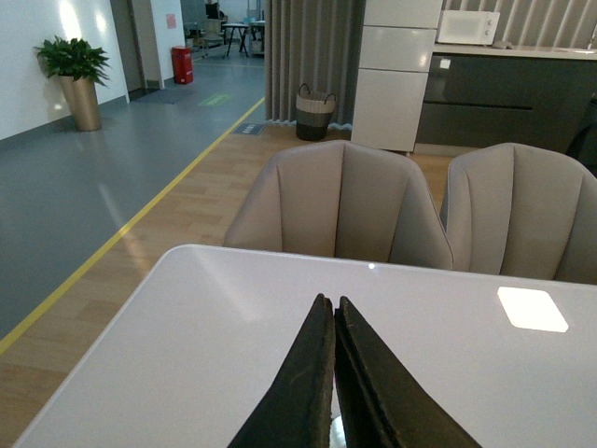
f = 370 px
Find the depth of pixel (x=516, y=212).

Roughly 79.8 cm.

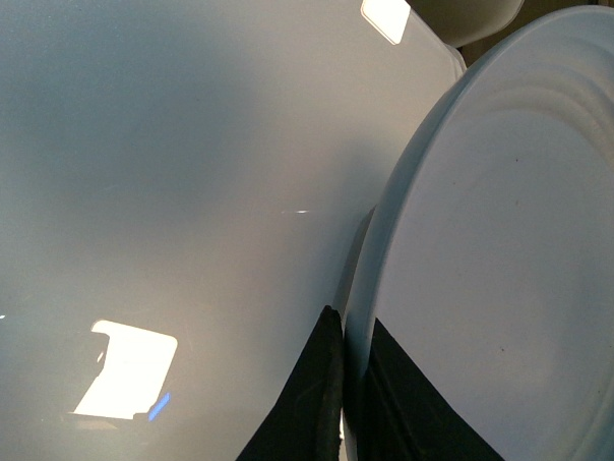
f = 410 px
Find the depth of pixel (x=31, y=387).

Roughly 28.2 cm.

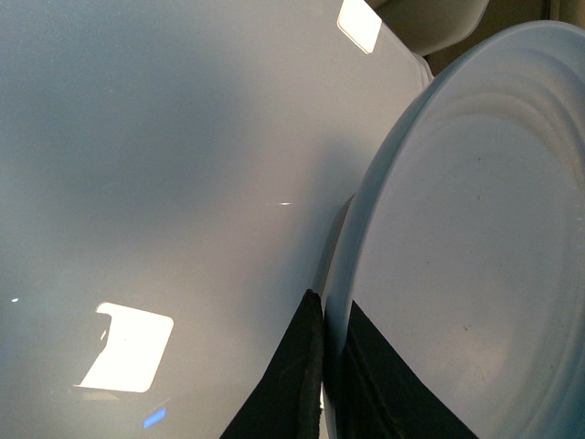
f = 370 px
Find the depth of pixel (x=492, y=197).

Roughly 14.9 cm.

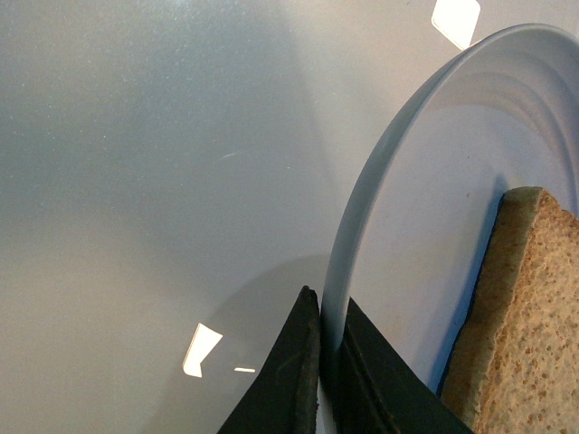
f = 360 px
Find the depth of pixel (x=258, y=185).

Roughly 21.9 cm.

